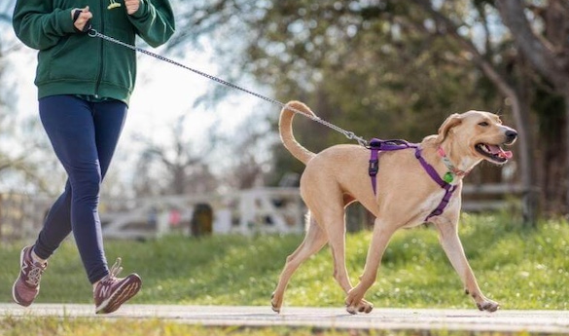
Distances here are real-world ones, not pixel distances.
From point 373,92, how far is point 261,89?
4.82 metres

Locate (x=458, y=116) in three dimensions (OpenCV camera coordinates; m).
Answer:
(1.10, -0.33, 6.02)

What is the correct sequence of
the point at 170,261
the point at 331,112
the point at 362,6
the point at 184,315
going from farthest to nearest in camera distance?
the point at 331,112, the point at 362,6, the point at 170,261, the point at 184,315

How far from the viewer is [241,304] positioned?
9.48 metres

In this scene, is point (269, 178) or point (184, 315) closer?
point (184, 315)

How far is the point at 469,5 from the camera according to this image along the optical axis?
837 inches

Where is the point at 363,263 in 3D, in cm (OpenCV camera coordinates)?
(95, 114, 1145)

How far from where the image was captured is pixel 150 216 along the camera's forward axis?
28764mm

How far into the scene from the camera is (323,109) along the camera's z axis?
39343 mm

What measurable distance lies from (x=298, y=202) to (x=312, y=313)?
18.0m

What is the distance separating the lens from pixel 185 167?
49.3 meters

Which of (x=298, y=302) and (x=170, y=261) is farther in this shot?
(x=170, y=261)

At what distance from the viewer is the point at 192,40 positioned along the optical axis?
18.0 m

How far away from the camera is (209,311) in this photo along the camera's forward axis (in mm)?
6489

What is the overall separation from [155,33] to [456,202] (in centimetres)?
219

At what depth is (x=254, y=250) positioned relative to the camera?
43.1 feet

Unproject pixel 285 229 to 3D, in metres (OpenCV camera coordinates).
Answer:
(0.02, 1.35, 21.02)

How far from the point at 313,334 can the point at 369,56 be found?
1971 cm

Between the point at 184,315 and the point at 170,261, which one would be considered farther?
the point at 170,261

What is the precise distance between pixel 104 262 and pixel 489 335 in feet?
8.24

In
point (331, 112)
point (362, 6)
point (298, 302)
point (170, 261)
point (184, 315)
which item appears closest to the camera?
point (184, 315)

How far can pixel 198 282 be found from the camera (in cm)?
1157

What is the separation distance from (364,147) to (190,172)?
4688 centimetres
